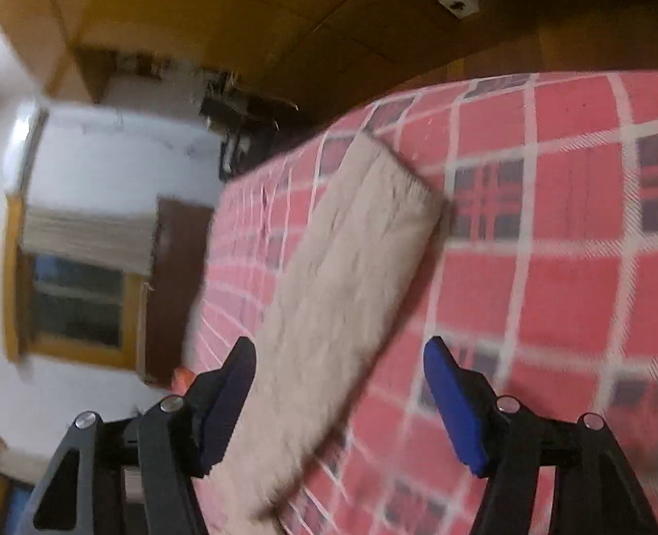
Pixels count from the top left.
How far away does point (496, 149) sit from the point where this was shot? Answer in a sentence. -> Along the camera's viewing axis, point (496, 149) is 0.119 m out.
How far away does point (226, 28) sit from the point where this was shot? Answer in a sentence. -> Along the camera's viewing axis, point (226, 28) is 1.129 m out.
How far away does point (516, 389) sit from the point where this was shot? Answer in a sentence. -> Along the camera's viewing axis, point (516, 389) is 0.098 m out.
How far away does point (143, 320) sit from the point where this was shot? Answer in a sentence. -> Along the camera's viewing axis, point (143, 320) is 2.553 m out.
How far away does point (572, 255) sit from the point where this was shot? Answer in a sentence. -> Along the camera's viewing axis, point (572, 255) is 0.084 m out.
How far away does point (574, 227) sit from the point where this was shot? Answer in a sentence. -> Along the camera's viewing axis, point (574, 227) is 0.085 m out.
